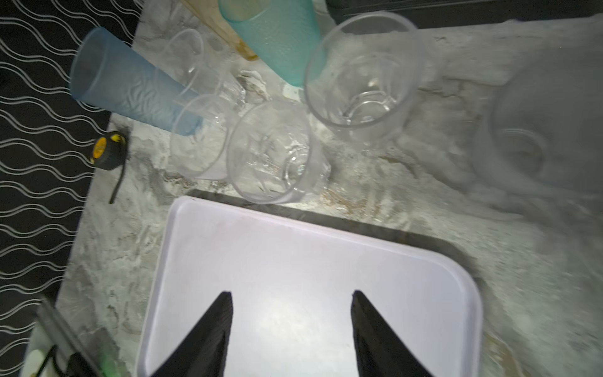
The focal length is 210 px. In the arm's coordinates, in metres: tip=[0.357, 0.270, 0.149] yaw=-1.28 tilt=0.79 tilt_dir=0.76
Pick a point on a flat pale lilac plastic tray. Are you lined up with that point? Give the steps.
Flat pale lilac plastic tray: at (326, 248)
Going straight down, the gripper lands at: (348, 267)
Gap right in the image ≈ -0.022 m
Gap up in the image ≈ 0.016 m
Image right, in the arm's axes = (cos(yaw), sin(yaw)) = (cos(-1.28), sin(-1.28)) = (0.287, -0.958)
Image up, in the arm's axes = (-sin(yaw), cos(yaw)) = (0.958, 0.287)
Move = gap right × image right + gap up × image up = -0.022 × (0.287, -0.958) + 0.016 × (0.958, 0.287) = (0.009, 0.026) m
New position = tip + move = (0.357, 0.270) + (0.009, 0.026) = (0.366, 0.296) m
Length of the move = √(0.009² + 0.026²) = 0.028 m
Lined up (within 0.02 m)? 0.028 ≥ 0.02, so no
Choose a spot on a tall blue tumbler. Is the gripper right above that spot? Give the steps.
Tall blue tumbler: at (130, 88)
Going straight down, the gripper lands at: (348, 267)
Gap right in the image ≈ -0.256 m
Gap up in the image ≈ 0.204 m
Image right, in the arm's axes = (cos(yaw), sin(yaw)) = (cos(-1.28), sin(-1.28)) = (0.287, -0.958)
Image up, in the arm's axes = (-sin(yaw), cos(yaw)) = (0.958, 0.287)
Move = gap right × image right + gap up × image up = -0.256 × (0.287, -0.958) + 0.204 × (0.958, 0.287) = (0.122, 0.304) m
New position = tip + move = (0.357, 0.270) + (0.122, 0.304) = (0.479, 0.574) m
Length of the move = √(0.122² + 0.304²) = 0.328 m
Lined up (within 0.02 m)? 0.328 ≥ 0.02, so no
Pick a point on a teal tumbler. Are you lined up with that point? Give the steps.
Teal tumbler: at (280, 35)
Going straight down, the gripper lands at: (348, 267)
Gap right in the image ≈ -0.036 m
Gap up in the image ≈ 0.197 m
Image right, in the arm's axes = (cos(yaw), sin(yaw)) = (cos(-1.28), sin(-1.28)) = (0.287, -0.958)
Image up, in the arm's axes = (-sin(yaw), cos(yaw)) = (0.958, 0.287)
Move = gap right × image right + gap up × image up = -0.036 × (0.287, -0.958) + 0.197 × (0.958, 0.287) = (0.178, 0.091) m
New position = tip + move = (0.357, 0.270) + (0.178, 0.091) = (0.535, 0.361) m
Length of the move = √(0.178² + 0.091²) = 0.200 m
Lined up (within 0.02 m)? 0.200 ≥ 0.02, so no
